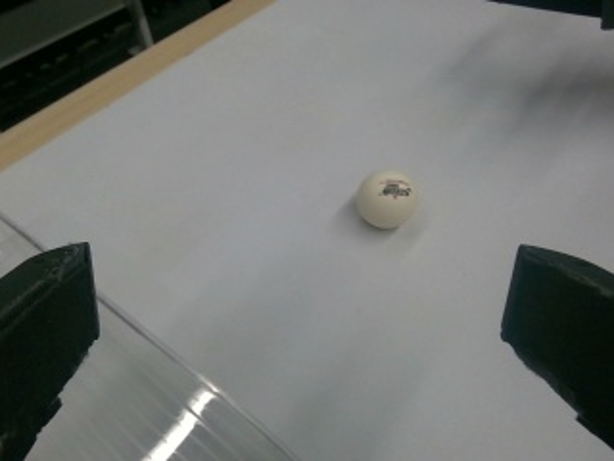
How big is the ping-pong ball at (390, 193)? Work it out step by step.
Real span ≈ 3.8 cm
Endpoints: (365, 219), (407, 177)
Span in the image = sqrt((407 - 365)^2 + (219 - 177)^2) = 59 px
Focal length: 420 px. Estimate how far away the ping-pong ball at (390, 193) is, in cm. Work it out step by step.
Distance = focal length * real span / span in the image = 420 * 3.8 / 59 = 27.1 cm
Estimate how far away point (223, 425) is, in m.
0.224
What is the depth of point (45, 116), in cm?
45.5
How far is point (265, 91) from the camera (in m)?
0.424
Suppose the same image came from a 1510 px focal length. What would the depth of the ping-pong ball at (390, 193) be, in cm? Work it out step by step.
Distance = focal length * real span / span in the image = 1510 * 3.8 / 59 = 97.3 cm
